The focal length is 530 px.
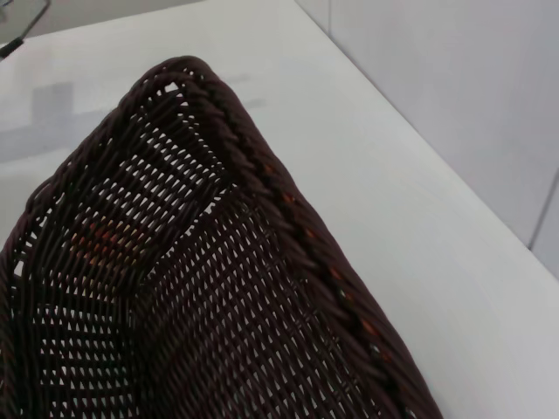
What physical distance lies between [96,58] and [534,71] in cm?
60.1

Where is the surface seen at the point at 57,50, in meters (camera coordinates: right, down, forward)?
(-0.340, -0.239, 0.795)

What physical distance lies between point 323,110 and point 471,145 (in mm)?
201

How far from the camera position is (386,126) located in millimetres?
605

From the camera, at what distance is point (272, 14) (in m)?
0.830

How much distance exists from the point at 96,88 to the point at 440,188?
0.466m

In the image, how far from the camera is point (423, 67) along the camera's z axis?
53.8cm

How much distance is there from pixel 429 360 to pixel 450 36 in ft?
0.931

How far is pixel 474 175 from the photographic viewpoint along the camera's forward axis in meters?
0.504

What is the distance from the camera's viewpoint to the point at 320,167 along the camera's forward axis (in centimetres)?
56.3

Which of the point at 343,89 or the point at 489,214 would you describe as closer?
the point at 489,214

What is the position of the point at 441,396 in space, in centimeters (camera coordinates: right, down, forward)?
(11.0, 13.1, 37.5)

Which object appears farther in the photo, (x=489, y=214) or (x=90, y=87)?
(x=90, y=87)

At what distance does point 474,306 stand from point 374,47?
13.49 inches

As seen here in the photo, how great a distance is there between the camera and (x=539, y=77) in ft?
1.260

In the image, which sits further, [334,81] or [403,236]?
[334,81]

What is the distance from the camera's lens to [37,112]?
0.677 meters

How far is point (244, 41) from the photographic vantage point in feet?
2.551

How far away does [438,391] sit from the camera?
0.378 meters

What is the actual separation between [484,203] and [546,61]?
0.532 feet

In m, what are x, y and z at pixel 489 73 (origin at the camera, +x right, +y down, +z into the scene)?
(0.168, -0.113, 0.438)
